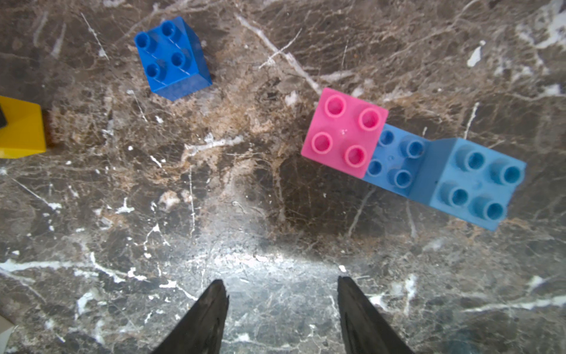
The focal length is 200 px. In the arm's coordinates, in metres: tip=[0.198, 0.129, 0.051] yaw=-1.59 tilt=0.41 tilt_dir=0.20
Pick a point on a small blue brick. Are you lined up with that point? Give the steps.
Small blue brick: pixel (398, 157)
Where the gripper would land: (289, 248)
Error right in the image ≈ 0.062 m
Error up in the image ≈ 0.059 m
Image right, in the arm's axes = (cos(yaw), sin(yaw)) = (cos(-1.59), sin(-1.59)) = (-0.019, -1.000)
Image up, in the arm's axes = (-sin(yaw), cos(yaw)) = (1.000, -0.019)
Move = error right × image right + error up × image up = 0.062 × (-0.019, -1.000) + 0.059 × (1.000, -0.019) = (0.058, -0.063) m
Target = tip + move = (0.198, 0.129) + (0.058, -0.063) = (0.256, 0.066) m
Distance to move = √(0.058² + (-0.063)²) = 0.086 m
Lined up (within 0.02 m)? 0.086 ≥ 0.02, so no
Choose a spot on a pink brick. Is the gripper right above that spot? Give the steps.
Pink brick: pixel (346, 124)
Where the gripper would land: (289, 248)
Error right in the image ≈ 0.029 m
Error up in the image ≈ 0.074 m
Image right, in the arm's axes = (cos(yaw), sin(yaw)) = (cos(-1.59), sin(-1.59)) = (-0.019, -1.000)
Image up, in the arm's axes = (-sin(yaw), cos(yaw)) = (1.000, -0.019)
Move = error right × image right + error up × image up = 0.029 × (-0.019, -1.000) + 0.074 × (1.000, -0.019) = (0.073, -0.030) m
Target = tip + move = (0.198, 0.129) + (0.073, -0.030) = (0.271, 0.099) m
Distance to move = √(0.073² + (-0.030)²) = 0.079 m
Lined up (within 0.02 m)? 0.079 ≥ 0.02, so no
